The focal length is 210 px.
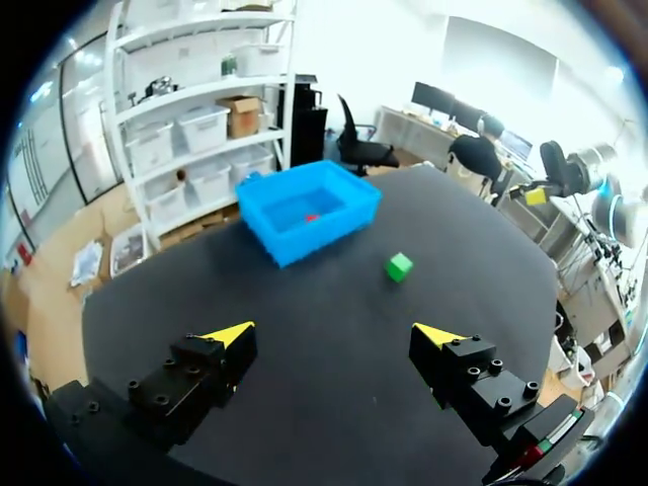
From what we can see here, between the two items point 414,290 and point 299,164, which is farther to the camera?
point 299,164

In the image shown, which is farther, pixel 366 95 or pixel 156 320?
pixel 366 95

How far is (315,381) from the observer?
0.220 m

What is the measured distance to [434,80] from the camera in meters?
2.122

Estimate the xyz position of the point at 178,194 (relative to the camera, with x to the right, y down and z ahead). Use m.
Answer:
(-0.985, -0.338, 1.073)

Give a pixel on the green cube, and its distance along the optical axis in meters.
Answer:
[400, 265], 0.329 meters

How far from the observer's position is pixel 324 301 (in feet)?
0.987

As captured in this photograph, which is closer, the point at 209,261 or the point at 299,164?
the point at 209,261

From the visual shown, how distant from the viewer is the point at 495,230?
517 millimetres

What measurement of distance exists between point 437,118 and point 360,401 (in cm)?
301.5

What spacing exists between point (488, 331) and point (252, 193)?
50.7cm

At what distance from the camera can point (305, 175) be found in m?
0.442

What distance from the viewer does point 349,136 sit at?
4.715ft

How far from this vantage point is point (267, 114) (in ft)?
4.140

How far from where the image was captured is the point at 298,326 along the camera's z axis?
0.268 m

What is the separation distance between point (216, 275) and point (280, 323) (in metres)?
0.133

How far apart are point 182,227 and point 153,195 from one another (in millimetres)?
346

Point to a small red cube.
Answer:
(311,217)

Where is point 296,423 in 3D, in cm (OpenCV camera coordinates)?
(-4.2, 19.9, 17.9)
